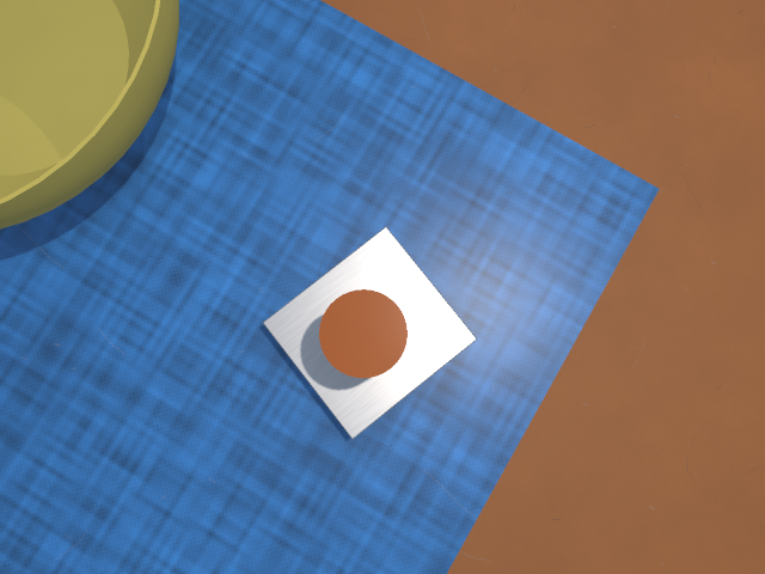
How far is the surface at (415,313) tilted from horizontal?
0 deg
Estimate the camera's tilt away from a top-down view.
7 deg
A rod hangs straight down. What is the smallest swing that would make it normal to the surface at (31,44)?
0 deg
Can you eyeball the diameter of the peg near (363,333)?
36 mm
